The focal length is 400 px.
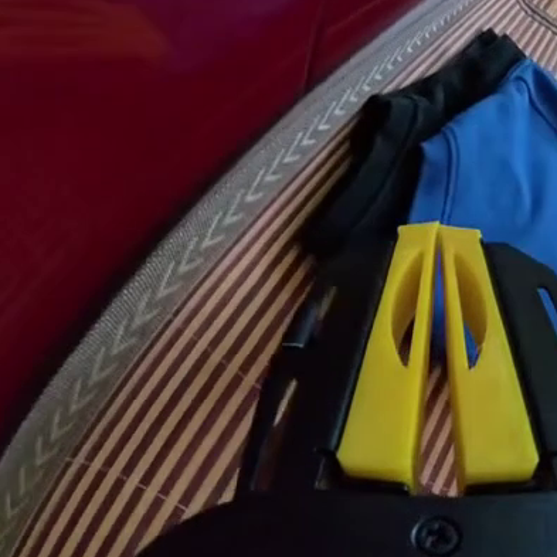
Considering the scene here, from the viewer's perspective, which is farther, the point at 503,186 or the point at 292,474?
the point at 503,186

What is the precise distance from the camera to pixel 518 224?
319mm

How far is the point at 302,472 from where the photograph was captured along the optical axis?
68 mm

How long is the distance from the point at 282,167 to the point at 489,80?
29.0 centimetres

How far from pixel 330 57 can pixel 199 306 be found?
197mm

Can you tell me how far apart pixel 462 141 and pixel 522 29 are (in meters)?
0.366

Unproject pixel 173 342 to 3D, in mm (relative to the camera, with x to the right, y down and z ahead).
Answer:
(-74, 44, 283)

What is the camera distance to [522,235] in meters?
0.318

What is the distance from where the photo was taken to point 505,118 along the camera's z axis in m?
0.325

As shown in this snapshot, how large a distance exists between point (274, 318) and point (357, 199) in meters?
0.109

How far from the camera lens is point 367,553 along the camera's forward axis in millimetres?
49

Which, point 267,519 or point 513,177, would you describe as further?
point 513,177

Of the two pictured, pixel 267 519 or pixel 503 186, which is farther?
pixel 503 186

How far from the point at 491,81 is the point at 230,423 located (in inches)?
16.60

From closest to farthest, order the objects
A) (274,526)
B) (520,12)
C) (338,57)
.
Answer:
(274,526)
(338,57)
(520,12)

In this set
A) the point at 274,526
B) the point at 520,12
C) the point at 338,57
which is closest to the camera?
the point at 274,526

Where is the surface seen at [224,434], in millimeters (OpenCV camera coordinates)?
(-43, 109, 282)

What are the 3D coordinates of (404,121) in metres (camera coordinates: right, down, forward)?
(0.099, -0.130, 0.300)

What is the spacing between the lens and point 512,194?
1.043ft

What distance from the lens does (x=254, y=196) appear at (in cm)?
24.3

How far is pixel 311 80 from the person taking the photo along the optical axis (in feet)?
0.834

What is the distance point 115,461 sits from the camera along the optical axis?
262 mm

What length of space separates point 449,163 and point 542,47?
39.7cm
